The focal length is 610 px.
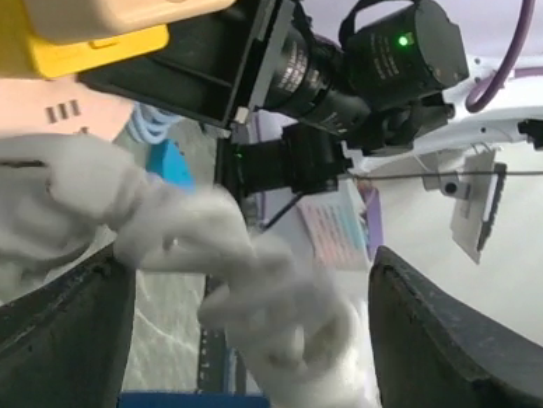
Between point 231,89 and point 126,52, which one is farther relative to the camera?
point 231,89

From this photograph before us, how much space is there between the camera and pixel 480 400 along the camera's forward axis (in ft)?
0.21

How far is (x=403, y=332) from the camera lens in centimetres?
10.4

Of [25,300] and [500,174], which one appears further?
[500,174]

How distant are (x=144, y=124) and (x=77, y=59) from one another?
230 mm

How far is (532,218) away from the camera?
1607 millimetres

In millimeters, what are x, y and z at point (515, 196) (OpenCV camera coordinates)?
(624, -18, 1535)

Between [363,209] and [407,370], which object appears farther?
[363,209]

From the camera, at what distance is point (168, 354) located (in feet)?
1.60

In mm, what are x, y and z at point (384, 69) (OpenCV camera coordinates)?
(69, -83, 369)

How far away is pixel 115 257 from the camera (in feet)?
0.43

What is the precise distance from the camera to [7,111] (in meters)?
0.28

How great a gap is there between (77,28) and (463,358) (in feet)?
0.61

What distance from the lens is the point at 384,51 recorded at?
0.36 metres

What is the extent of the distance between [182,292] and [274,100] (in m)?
0.23

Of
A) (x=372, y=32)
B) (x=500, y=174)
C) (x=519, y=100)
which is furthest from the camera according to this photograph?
(x=500, y=174)

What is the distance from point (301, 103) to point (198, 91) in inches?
3.30

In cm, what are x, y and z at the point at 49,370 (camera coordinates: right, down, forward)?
(-3.3, 2.5, 9.2)

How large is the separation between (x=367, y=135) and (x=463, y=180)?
0.75m

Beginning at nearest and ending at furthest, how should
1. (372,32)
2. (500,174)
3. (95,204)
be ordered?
(95,204) → (372,32) → (500,174)

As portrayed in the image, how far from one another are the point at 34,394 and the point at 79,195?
2.29 inches

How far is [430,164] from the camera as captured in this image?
1153mm

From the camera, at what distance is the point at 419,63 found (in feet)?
1.16
